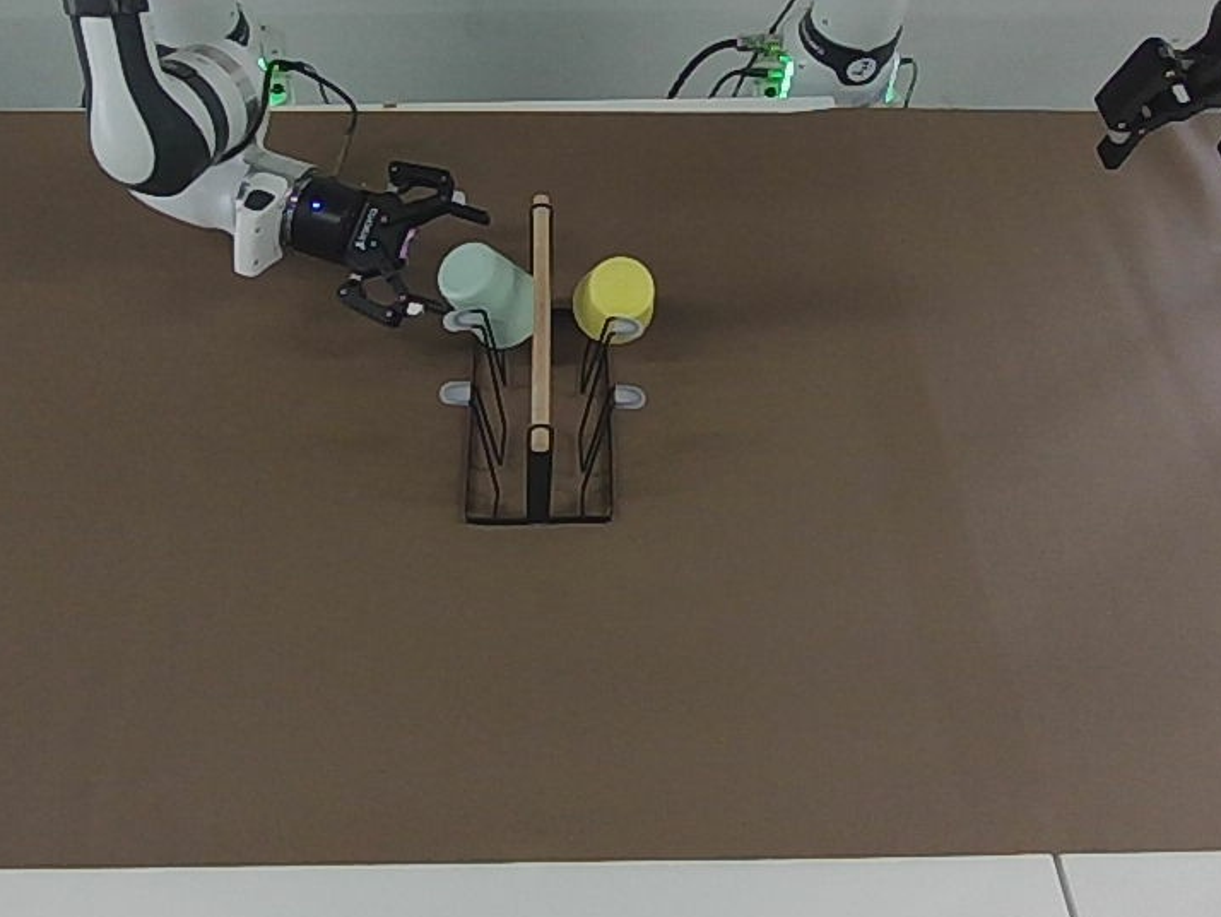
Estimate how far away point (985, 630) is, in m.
0.890
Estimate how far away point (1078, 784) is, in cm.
82.1
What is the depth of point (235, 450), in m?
0.981
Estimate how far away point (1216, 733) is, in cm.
84.8
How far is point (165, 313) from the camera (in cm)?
107.0
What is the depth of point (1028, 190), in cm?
118.4
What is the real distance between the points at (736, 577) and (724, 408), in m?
0.171
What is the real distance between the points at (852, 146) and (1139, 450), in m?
0.442
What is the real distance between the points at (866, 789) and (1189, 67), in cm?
57.0
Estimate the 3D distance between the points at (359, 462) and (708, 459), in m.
0.326
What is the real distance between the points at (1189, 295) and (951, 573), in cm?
45.2
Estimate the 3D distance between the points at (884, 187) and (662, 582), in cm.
53.9
